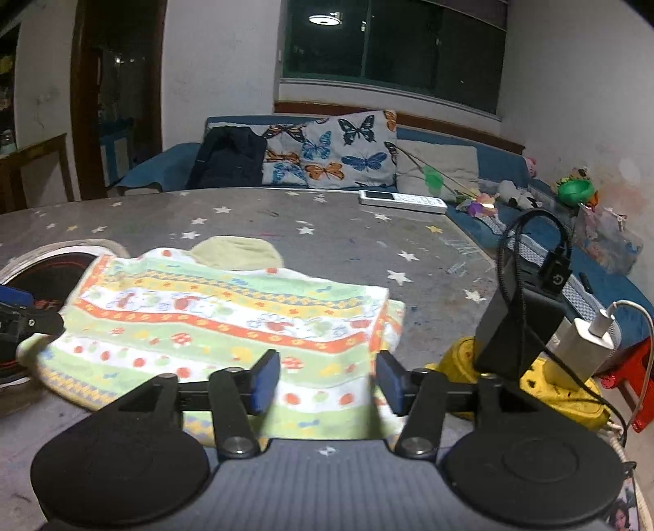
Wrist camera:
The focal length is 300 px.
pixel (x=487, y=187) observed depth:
67.7 inches
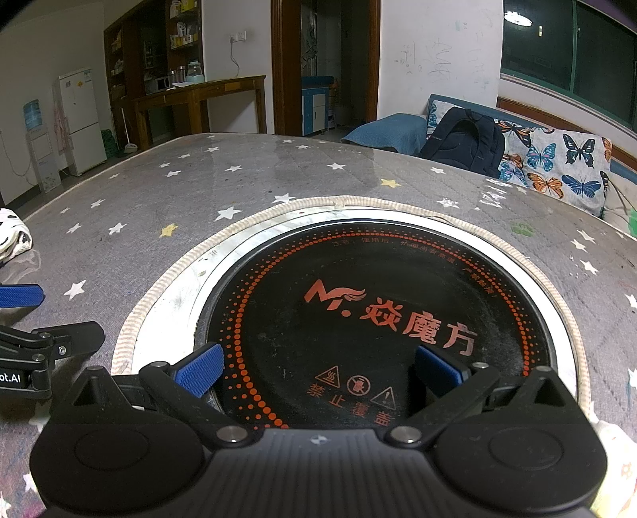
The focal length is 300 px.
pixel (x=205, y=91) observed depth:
59.5 inches
